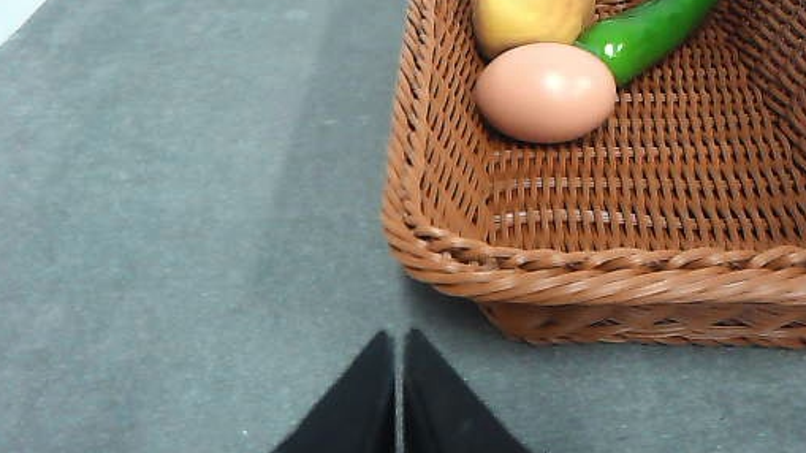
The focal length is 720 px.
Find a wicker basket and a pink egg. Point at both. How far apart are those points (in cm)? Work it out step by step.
Wicker basket: at (724, 216), depth ~ 28.3 cm
Pink egg: at (543, 91), depth ~ 29.8 cm
Difference in the image plane ~ 8.4 cm
Depth difference = 29.8 - 28.3 = 1.5 cm
Straight-line distance = sqrt(difference in the image plane**2 + depth difference**2) = sqrt(8.4**2 + 1.5**2) = 8.5 cm
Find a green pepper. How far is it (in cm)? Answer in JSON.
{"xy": [638, 35], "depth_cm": 33.9}
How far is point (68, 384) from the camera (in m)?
0.25
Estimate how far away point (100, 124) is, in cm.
38.7
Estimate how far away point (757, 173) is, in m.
0.30
